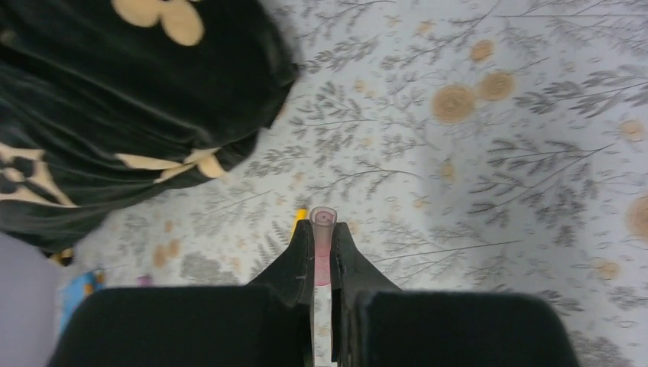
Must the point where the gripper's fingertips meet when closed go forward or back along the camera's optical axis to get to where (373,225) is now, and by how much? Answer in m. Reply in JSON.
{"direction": "forward", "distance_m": 0.203}

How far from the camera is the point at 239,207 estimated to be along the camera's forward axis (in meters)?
0.457

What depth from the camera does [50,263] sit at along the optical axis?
2.466 feet

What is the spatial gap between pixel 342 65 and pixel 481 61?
153mm

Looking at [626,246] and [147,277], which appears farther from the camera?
[147,277]

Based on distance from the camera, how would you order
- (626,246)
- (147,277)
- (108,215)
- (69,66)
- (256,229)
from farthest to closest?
(108,215) > (147,277) > (256,229) > (69,66) > (626,246)

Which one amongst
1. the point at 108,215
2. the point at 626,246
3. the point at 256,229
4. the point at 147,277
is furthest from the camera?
the point at 108,215

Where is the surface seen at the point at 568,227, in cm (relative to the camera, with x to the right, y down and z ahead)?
(19.5, 3.2, 26.4)

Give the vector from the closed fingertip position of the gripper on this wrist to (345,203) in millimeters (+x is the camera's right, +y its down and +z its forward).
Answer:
(21, 0, 222)

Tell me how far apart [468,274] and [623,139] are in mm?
160

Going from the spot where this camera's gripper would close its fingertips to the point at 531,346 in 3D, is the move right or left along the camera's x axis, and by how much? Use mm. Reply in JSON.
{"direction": "right", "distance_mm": 20}

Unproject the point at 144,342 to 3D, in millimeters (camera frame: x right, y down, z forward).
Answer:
(-17, 14, 31)

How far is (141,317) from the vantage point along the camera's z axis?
3.2 centimetres

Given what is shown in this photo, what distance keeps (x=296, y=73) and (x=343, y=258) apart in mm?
348

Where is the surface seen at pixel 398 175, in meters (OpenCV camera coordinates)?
(0.074, -0.012, 0.343)

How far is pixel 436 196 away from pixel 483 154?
0.185 feet

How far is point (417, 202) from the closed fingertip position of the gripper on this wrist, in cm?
20.2

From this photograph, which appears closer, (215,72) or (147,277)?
(215,72)

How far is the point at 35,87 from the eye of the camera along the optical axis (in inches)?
12.66

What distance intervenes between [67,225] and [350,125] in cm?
51.9

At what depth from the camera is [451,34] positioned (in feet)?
1.080

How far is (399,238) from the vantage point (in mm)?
335

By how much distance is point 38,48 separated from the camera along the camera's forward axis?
0.315 metres

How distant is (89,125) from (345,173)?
0.913 feet

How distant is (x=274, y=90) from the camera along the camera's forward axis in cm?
40.0

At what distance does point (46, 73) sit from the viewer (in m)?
0.319

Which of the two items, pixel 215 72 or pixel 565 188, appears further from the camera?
pixel 215 72
